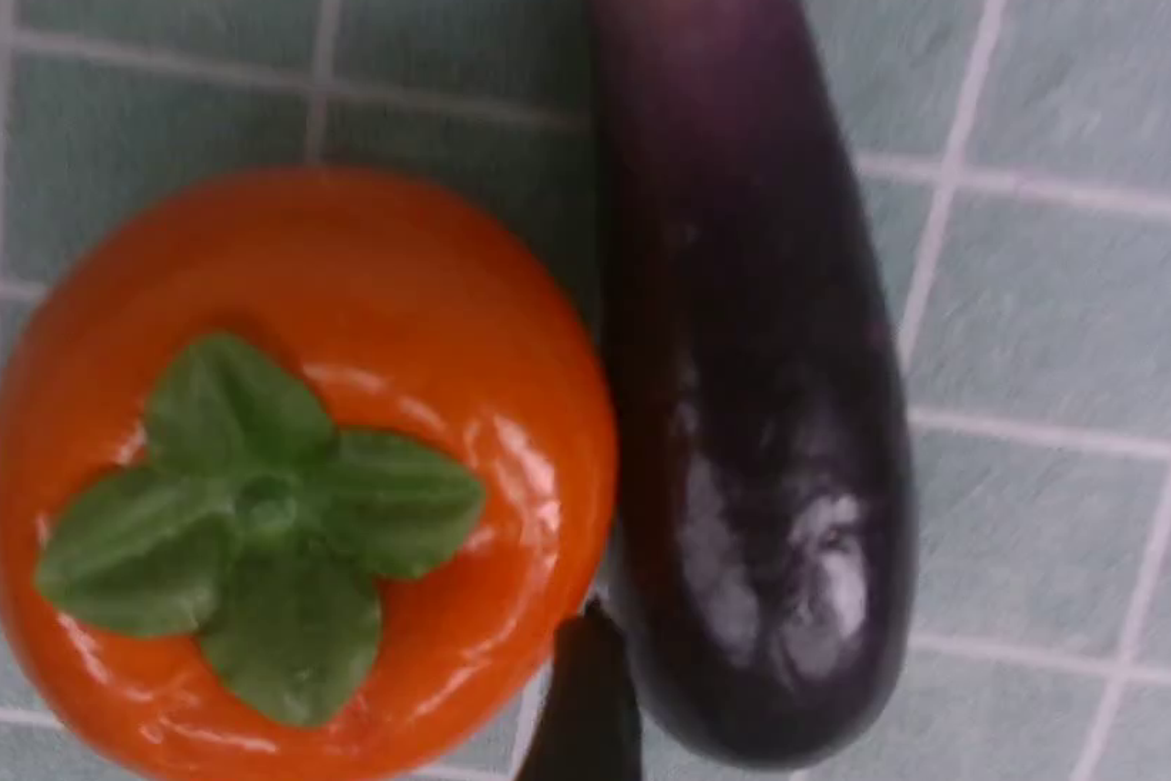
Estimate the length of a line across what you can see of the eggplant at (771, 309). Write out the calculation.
Physical size ≈ 3.5 cm
Opposite edges: (605, 322), (883, 302)
Apparent size = √((883 - 605)² + (322 - 302)²) = 279 px
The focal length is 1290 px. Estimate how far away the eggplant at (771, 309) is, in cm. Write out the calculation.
Depth = focal length · physical size / apparent size = 1290 · 3.5 / 279 = 16.2 cm
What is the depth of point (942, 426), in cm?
20.2
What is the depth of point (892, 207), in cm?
19.4
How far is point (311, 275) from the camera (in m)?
0.146
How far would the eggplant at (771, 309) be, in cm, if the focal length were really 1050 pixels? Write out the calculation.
Depth = focal length · physical size / apparent size = 1050 · 3.5 / 279 = 13.2 cm
